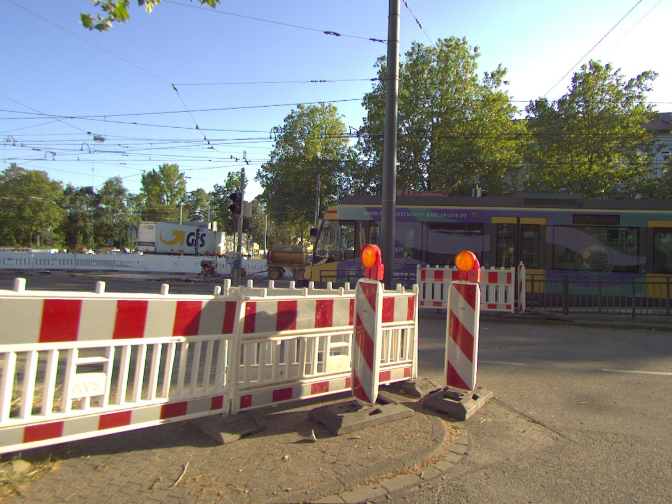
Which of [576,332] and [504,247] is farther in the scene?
[504,247]

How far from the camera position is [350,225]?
12.9m

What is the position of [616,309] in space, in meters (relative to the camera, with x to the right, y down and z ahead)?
(7.10, 1.40, 10.75)

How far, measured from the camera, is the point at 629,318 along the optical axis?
953cm

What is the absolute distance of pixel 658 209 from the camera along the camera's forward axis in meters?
12.1

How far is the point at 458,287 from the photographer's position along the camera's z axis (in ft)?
13.8

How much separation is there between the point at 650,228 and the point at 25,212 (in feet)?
235

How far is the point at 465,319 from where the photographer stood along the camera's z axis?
4.15 metres

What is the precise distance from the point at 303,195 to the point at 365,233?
1278 inches

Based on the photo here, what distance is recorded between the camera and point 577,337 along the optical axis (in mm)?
7806

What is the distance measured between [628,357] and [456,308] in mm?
4095

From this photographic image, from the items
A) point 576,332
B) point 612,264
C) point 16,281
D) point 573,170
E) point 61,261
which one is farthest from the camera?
point 573,170

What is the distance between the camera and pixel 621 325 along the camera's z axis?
29.8ft

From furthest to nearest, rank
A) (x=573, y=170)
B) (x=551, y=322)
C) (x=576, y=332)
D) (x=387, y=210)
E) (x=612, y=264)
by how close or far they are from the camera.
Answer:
(x=573, y=170)
(x=612, y=264)
(x=387, y=210)
(x=551, y=322)
(x=576, y=332)

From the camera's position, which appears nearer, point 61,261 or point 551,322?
point 551,322

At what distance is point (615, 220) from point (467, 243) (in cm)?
413

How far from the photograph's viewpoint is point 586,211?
12.3 m

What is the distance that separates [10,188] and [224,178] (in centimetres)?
4454

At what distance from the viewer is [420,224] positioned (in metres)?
14.9

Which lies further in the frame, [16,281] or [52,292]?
[16,281]

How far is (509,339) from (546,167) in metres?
27.4

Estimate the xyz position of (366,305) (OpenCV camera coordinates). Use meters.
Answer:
(0.26, 0.45, 3.62)

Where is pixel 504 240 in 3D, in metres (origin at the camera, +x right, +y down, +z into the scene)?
(4.95, -0.34, 12.42)
